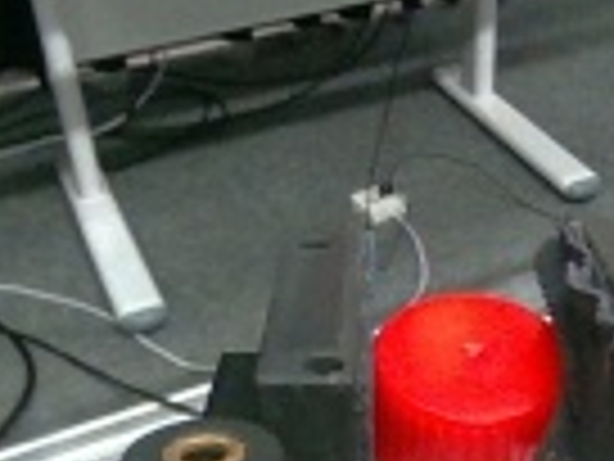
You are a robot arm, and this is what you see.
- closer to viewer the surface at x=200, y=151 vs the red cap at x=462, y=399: the red cap at x=462, y=399
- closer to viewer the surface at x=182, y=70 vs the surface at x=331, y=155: the surface at x=331, y=155
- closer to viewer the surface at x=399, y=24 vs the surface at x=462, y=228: the surface at x=462, y=228
